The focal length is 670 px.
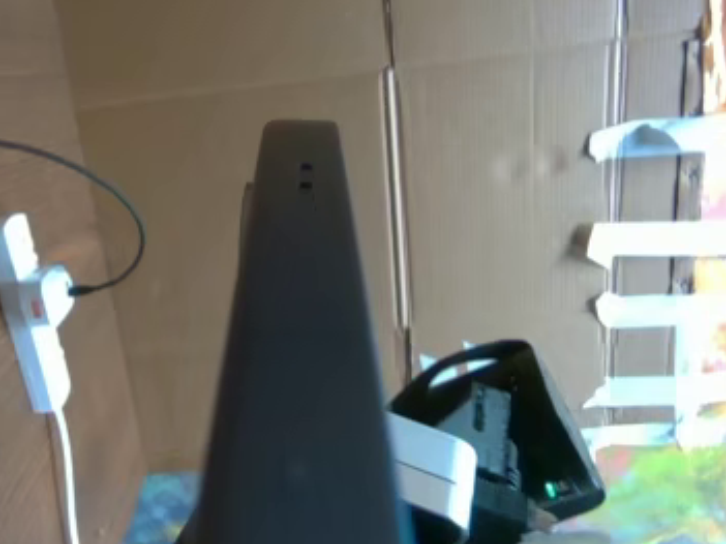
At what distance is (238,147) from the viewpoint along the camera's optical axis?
929 millimetres

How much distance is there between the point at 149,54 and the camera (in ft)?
2.896

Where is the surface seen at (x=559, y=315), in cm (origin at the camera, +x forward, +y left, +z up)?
(106.6, -28.6, -6.6)

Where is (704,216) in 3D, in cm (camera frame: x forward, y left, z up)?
(105.0, -47.7, 7.9)

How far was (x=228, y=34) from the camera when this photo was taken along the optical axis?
34.95 inches

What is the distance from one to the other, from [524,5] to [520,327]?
0.454 metres

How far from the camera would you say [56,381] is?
65.3 centimetres

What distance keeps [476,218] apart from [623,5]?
328mm

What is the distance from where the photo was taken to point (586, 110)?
98.1cm

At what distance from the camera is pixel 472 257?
1019mm

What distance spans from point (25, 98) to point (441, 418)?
0.665 meters

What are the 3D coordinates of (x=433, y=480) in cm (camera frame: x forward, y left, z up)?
(16.0, -1.6, -4.9)

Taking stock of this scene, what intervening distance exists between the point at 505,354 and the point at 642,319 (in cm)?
89.1

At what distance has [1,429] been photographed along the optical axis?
56.2 cm

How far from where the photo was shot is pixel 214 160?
930mm

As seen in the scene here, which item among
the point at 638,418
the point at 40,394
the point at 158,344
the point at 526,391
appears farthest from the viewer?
the point at 638,418

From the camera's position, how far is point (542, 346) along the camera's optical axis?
42.44 inches

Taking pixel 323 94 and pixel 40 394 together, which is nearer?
pixel 40 394

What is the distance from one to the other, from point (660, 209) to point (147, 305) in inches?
29.69

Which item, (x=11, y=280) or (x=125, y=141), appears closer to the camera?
(x=11, y=280)

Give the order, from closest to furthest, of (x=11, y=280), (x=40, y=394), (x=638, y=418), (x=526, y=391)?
1. (x=526, y=391)
2. (x=11, y=280)
3. (x=40, y=394)
4. (x=638, y=418)

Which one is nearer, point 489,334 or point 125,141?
point 125,141

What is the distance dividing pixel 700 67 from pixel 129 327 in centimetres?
87.4
